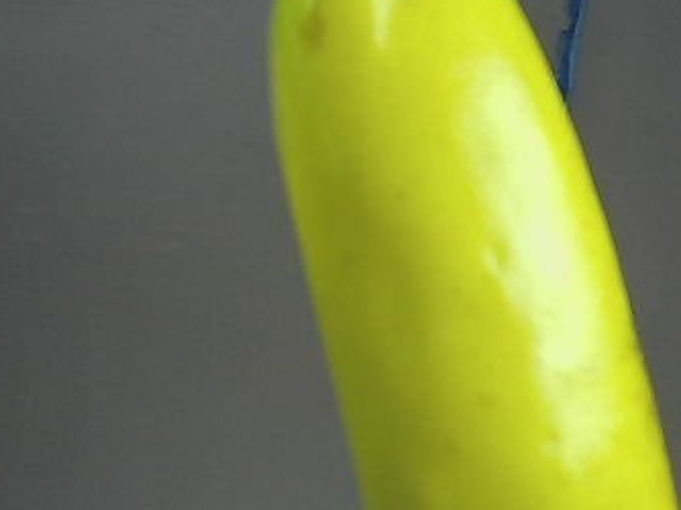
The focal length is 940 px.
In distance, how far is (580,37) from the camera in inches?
15.03

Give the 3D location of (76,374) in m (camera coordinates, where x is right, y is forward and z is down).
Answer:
(-0.131, 0.499, 0.060)

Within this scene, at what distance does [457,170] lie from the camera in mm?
108

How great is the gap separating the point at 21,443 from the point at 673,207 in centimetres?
35.1

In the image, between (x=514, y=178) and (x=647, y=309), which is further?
(x=647, y=309)

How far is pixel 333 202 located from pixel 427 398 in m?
0.026

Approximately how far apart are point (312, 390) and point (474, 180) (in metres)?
0.333

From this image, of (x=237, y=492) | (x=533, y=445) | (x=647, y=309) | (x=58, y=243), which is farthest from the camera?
(x=58, y=243)

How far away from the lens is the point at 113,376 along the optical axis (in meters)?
0.488

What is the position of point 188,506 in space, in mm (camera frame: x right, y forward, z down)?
(-70, 461, 119)

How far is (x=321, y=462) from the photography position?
429 mm

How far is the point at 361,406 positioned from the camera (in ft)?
0.382

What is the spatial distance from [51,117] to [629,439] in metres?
0.456

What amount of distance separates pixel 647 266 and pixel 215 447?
219mm

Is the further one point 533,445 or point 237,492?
point 237,492

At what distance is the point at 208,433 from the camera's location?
459 millimetres

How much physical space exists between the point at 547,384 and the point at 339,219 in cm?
3.1

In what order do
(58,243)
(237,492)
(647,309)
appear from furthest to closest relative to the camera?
(58,243) > (237,492) > (647,309)

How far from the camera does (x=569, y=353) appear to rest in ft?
0.358

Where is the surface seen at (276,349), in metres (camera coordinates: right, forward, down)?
(-0.029, 0.444, 0.044)

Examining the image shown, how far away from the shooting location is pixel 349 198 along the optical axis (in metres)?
0.112

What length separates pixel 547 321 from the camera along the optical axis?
0.356 feet

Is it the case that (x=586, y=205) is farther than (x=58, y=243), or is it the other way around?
(x=58, y=243)
